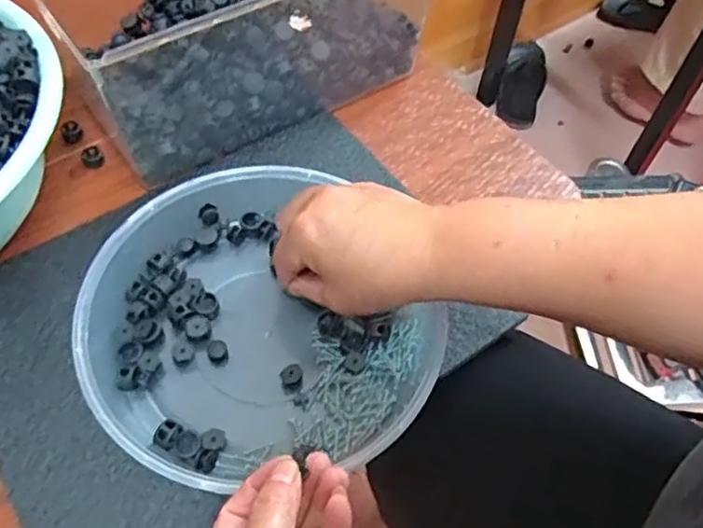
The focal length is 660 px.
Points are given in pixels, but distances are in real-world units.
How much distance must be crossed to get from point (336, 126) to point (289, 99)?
0.149ft

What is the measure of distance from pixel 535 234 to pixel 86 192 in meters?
0.36

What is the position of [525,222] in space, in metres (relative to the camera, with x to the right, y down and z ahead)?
(0.095, -0.023, 0.358)

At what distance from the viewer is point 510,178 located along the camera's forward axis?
543 mm

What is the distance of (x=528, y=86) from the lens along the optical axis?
4.382 ft

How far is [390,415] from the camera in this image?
1.361 feet

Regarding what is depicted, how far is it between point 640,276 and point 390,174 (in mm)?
250

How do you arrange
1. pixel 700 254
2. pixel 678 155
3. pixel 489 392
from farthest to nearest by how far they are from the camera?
pixel 678 155 → pixel 489 392 → pixel 700 254

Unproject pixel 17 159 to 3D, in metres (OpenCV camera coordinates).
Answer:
(-0.226, -0.070, 0.445)

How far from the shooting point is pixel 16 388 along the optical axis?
0.42m

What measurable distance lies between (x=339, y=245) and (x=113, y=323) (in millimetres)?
172

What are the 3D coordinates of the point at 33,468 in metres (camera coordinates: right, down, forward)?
(-0.191, 0.123, 0.394)

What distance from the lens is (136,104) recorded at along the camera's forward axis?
0.56 meters

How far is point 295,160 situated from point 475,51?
0.98 m

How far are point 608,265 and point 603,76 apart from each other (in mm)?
1334

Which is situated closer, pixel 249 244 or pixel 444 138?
pixel 249 244

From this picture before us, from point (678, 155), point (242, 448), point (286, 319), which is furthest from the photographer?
point (678, 155)

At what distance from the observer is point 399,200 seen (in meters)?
0.41

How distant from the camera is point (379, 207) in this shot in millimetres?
398

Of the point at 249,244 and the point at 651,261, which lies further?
the point at 249,244

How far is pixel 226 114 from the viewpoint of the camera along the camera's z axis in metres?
0.52

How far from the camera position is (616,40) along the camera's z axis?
1.57 metres

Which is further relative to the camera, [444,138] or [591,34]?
[591,34]
